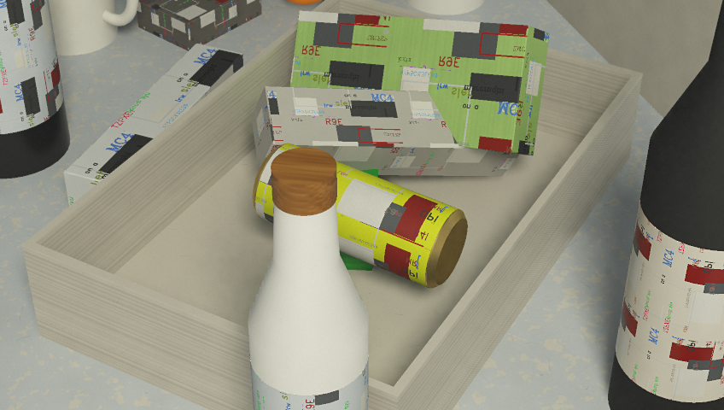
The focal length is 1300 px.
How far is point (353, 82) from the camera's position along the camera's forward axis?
96.1 centimetres

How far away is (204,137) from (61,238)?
0.15 m

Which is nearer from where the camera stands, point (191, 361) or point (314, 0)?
point (191, 361)

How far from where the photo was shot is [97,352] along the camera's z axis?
2.670 feet

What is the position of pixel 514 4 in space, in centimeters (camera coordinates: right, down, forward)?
(14.0, -18.4, 119.5)

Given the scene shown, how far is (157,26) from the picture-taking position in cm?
113.7

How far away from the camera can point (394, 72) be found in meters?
0.94

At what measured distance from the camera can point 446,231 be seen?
79.5cm

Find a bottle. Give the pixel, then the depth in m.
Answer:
[307,298], 0.612 m

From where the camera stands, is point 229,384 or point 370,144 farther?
point 370,144

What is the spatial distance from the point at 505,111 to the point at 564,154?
0.12 meters

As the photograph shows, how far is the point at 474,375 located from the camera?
2.643 feet

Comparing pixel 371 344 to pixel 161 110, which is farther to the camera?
pixel 161 110

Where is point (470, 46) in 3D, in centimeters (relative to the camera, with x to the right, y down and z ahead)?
(7.6, -11.1, 91.2)

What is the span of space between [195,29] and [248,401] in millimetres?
451

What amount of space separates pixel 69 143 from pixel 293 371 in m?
0.45

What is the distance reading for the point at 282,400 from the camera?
2.104 ft

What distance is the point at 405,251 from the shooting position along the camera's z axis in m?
0.80
